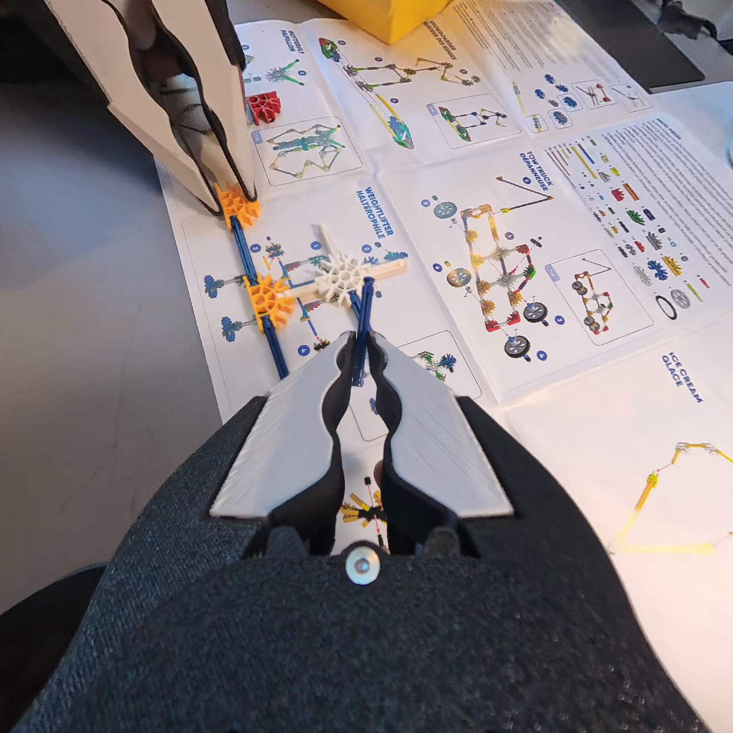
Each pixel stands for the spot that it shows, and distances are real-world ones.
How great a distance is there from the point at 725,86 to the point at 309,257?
470 mm

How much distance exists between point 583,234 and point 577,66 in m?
0.21

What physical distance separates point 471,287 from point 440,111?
170 mm

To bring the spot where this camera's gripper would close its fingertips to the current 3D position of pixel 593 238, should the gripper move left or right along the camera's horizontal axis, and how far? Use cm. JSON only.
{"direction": "right", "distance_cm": 16.9}

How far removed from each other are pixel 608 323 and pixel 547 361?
57mm

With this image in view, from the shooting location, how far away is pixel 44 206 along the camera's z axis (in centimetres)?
19.1

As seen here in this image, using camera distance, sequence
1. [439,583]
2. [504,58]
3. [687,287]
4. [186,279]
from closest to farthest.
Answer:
1. [439,583]
2. [186,279]
3. [687,287]
4. [504,58]

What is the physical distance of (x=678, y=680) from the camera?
0.462ft

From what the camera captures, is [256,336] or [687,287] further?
[687,287]

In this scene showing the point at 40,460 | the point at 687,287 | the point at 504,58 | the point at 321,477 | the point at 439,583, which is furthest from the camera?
the point at 504,58

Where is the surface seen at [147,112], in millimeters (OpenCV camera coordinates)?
(-115, -133, 161)

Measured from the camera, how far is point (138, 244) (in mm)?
189

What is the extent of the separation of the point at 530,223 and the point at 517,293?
0.210 feet

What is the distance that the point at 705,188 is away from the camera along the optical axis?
25.5 centimetres

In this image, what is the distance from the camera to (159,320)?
17.6 centimetres

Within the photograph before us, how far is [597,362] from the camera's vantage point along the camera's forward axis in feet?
0.64

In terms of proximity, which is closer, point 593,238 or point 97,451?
point 97,451

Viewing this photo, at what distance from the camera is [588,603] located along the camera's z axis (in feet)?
0.17

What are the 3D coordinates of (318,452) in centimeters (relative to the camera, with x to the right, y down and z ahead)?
(-1.2, 2.1, 7.7)

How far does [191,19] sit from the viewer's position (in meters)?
0.15

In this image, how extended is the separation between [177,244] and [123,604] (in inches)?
7.86

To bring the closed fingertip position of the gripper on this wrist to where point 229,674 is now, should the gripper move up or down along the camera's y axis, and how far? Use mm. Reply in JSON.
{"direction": "down", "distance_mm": 55}

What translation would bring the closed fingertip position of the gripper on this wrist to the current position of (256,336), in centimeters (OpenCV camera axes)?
(-6.4, -0.3, 2.6)

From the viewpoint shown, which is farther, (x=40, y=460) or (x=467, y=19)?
(x=467, y=19)

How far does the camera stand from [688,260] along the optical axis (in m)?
0.23

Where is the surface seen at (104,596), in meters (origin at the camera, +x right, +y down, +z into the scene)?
(-0.043, 0.038, 0.051)

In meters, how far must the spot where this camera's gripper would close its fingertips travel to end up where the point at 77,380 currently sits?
0.15
